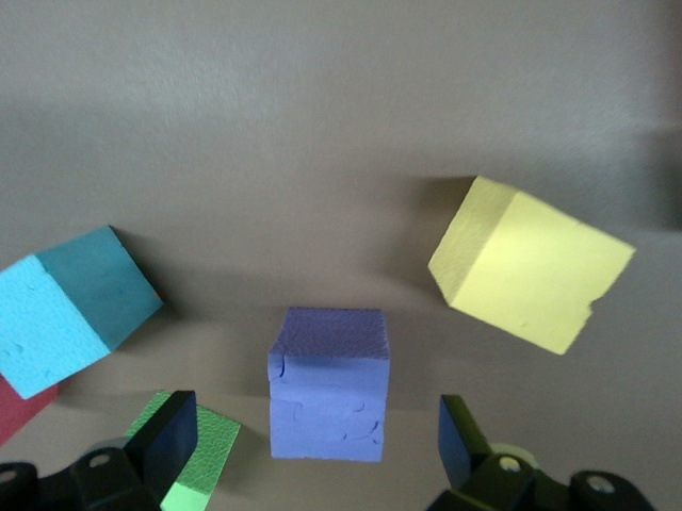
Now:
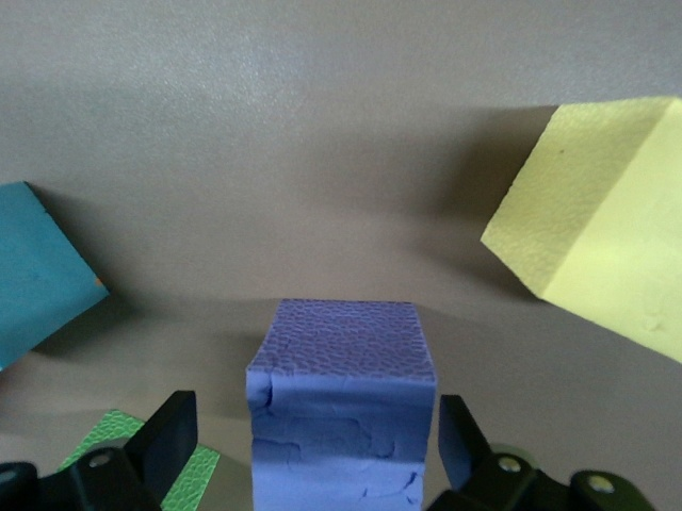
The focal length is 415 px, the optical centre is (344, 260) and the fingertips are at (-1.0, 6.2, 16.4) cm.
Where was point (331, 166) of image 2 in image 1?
[324, 216]
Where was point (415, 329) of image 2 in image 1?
[380, 328]
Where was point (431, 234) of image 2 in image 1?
[394, 262]
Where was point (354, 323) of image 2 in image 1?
[339, 323]
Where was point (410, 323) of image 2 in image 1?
[378, 323]
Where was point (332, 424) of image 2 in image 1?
[323, 388]
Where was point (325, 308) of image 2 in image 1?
[319, 313]
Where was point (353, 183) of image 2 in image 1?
[339, 228]
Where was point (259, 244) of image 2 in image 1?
[273, 268]
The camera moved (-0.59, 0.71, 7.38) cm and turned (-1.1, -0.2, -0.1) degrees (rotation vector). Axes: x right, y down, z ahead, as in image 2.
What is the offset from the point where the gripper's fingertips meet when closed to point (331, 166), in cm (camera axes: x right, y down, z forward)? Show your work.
Same point in image 1: (324, 216)
Lens distortion: small
Corrected for the turn = (324, 216) rotated by (1.1, 0.2, 0.1) degrees = (325, 208)
Parallax in y = 208 - 166 = 42 px
Pixels from centre = 208 - 260 = -52 px
Depth = (focal length * move down - pixels from centre * move ahead) / parallax = (415 * 0.71 - (-52) * 7.38) / 42 = (294.65 - (-383.76)) / 42 = 678.41 / 42 = 16.2 cm
Right of the camera = (x - centre x) * depth / focal length = (331 - 344) * 16.2 / 415 = -0.5 cm
Down from the camera = (y - centre y) * depth / focal length = (166 - 260) * 16.2 / 415 = -3.7 cm
From the fingertips = (right, down, depth) - fingertips = (-0.5, -3.7, 16.2) - (-1.0, 6.2, 16.4) = (0.5, -9.9, -0.2) cm
Between the fingers? no
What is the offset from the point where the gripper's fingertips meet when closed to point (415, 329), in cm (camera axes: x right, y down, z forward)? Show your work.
Same point in image 1: (380, 328)
Lens distortion: small
Corrected for the turn = (380, 328) rotated by (1.1, 0.2, 0.1) degrees = (381, 320)
Parallax in x = 381 - 415 = -34 px
Pixels from centre = 381 - 344 = 37 px
Depth = (focal length * move right - pixels from centre * move ahead) / parallax = (415 * (-0.59) - 37 * 7.38) / (-34) = (-244.85 - 273.06) / (-34) = -517.91 / (-34) = 15.2 cm
Right of the camera = (x - centre x) * depth / focal length = (415 - 344) * 15.2 / 415 = 2.6 cm
Down from the camera = (y - centre y) * depth / focal length = (329 - 260) * 15.2 / 415 = 2.5 cm
From the fingertips = (right, down, depth) - fingertips = (2.6, 2.5, 15.2) - (-1.0, 6.2, 16.4) = (3.6, -3.7, -1.2) cm
Between the fingers? no
